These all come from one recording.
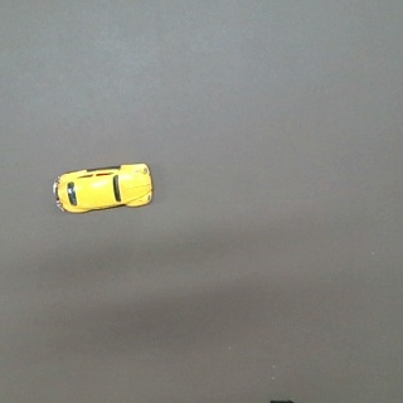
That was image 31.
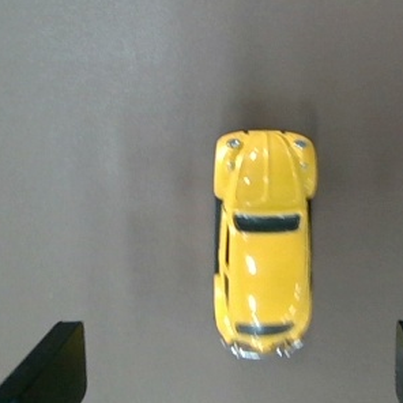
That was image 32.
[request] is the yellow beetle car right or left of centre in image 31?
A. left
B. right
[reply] A
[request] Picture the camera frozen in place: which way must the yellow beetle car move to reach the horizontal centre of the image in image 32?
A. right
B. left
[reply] B
